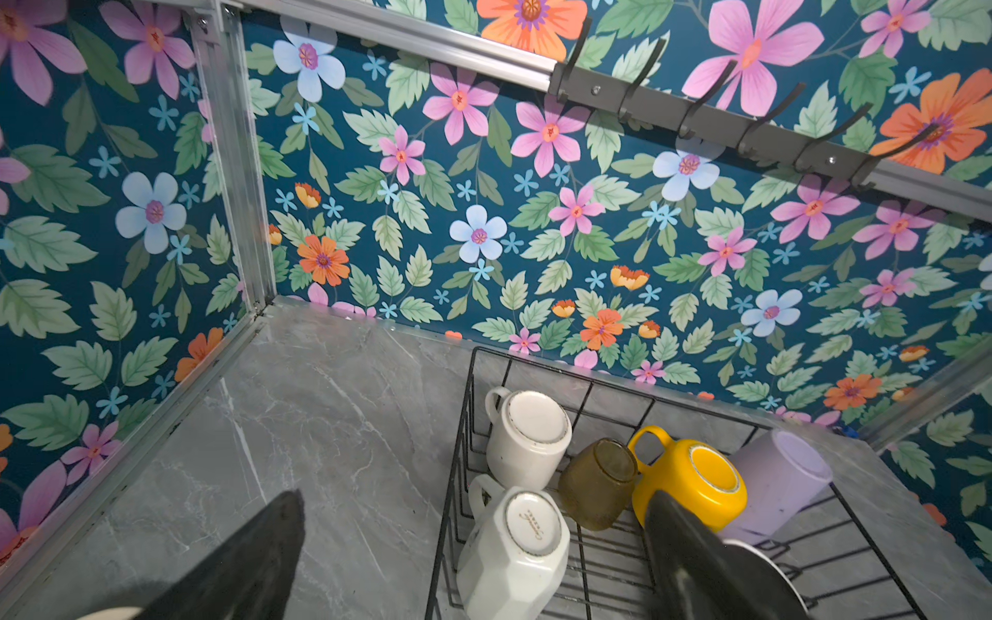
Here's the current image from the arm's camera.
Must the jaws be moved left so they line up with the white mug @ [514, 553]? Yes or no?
No.
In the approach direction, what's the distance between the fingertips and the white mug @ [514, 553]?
0.092 meters from the fingertips.
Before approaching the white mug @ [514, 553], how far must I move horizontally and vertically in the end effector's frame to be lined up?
Move the gripper 0.031 meters to the right and 0.173 meters down.
